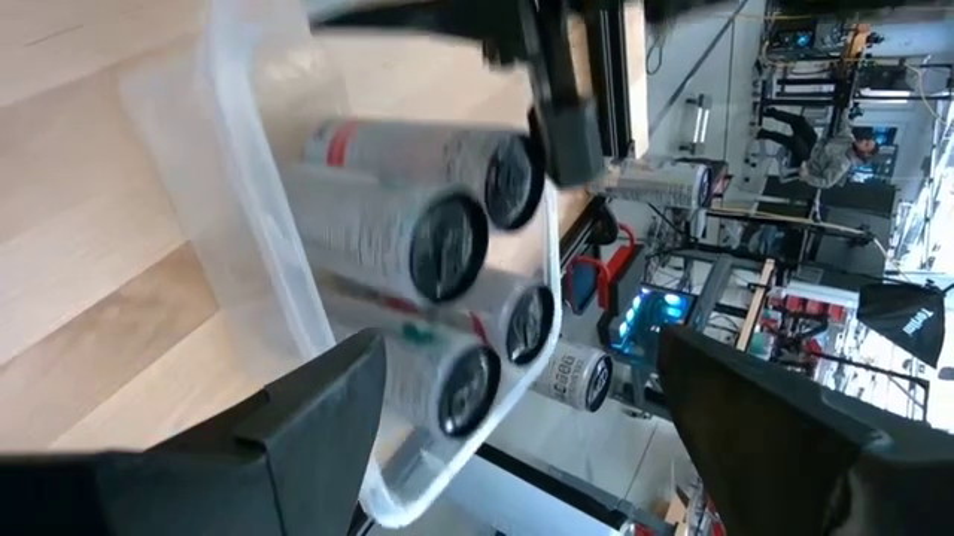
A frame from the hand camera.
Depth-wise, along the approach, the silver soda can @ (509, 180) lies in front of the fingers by 0.156 metres.
